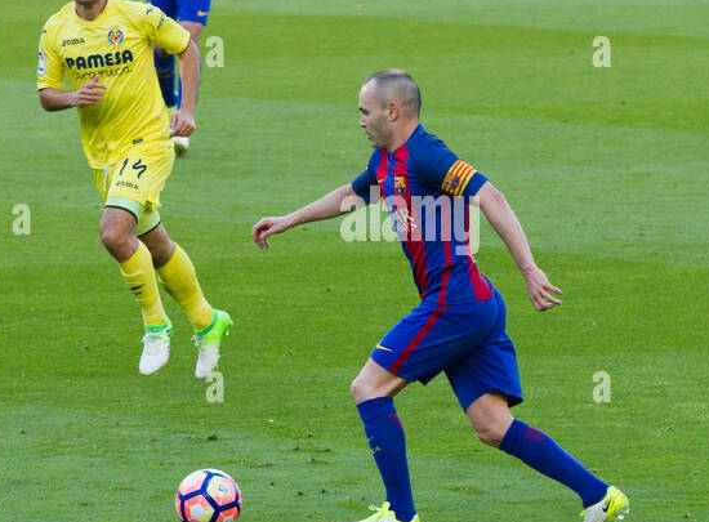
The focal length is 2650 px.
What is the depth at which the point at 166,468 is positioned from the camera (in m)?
10.6

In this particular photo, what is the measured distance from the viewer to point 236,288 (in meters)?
14.3

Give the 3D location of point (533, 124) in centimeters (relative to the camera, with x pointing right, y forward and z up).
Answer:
(130, 1933, 100)

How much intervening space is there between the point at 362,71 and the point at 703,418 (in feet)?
35.6

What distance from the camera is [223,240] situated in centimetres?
1558

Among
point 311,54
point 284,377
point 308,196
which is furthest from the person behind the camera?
point 311,54

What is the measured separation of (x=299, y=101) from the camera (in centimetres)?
2049

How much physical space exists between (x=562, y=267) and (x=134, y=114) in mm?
2972

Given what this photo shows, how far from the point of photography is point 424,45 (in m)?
23.1

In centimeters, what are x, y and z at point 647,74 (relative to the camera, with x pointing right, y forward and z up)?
(238, 2155, 152)

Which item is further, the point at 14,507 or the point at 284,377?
the point at 284,377

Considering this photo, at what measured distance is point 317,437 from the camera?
11133 millimetres

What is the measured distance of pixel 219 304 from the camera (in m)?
13.9

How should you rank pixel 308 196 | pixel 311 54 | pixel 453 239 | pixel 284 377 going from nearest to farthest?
pixel 453 239
pixel 284 377
pixel 308 196
pixel 311 54

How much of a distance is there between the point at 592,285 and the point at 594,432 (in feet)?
10.3

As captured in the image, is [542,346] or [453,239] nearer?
[453,239]

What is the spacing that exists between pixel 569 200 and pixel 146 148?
4510mm

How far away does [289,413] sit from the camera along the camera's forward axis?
11.5 metres

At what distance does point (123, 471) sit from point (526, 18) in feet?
48.5

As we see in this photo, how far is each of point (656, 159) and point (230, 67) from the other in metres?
5.47

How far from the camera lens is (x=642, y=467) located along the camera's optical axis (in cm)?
1047

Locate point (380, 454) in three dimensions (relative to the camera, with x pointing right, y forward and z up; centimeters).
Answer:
(9, 940, -69)
